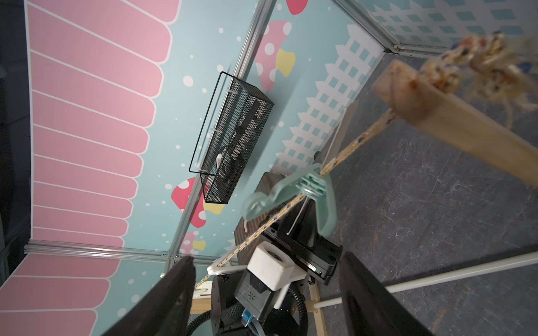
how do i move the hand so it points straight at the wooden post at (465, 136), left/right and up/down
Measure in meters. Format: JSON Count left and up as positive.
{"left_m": -0.076, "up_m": 0.064}
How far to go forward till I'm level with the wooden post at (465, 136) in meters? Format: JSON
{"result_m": 0.006}
